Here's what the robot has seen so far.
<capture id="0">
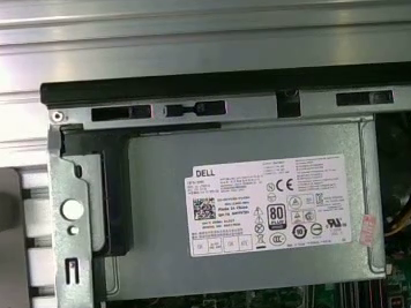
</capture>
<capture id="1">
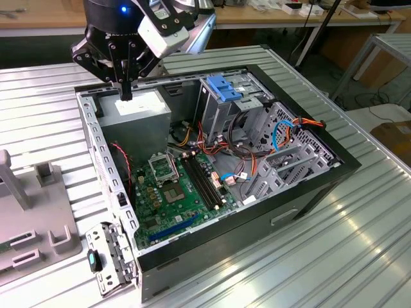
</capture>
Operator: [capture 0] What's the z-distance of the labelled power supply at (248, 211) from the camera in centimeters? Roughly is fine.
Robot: Around 22 cm
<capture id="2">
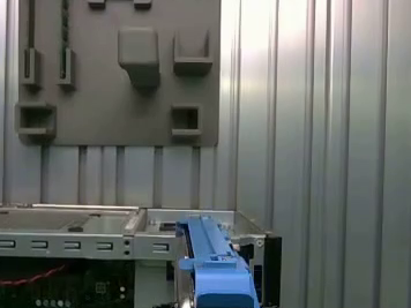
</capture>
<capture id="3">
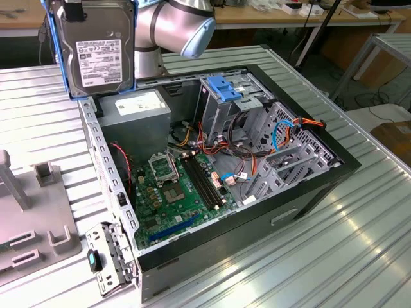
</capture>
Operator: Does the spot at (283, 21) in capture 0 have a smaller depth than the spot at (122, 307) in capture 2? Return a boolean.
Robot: True
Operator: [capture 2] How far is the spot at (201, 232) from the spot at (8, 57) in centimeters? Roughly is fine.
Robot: Around 35 cm
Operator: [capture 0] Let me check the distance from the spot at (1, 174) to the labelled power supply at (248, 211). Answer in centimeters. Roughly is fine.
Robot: Around 23 cm
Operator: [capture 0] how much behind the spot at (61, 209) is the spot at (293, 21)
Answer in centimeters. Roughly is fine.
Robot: Around 19 cm
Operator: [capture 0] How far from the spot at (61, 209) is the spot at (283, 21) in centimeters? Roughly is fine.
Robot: Around 26 cm
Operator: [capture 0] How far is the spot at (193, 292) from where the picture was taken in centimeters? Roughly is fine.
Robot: Around 21 cm
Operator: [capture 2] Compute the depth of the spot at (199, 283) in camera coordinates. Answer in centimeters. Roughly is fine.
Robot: Around 14 cm
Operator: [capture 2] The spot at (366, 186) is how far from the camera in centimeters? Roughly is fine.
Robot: Around 50 cm
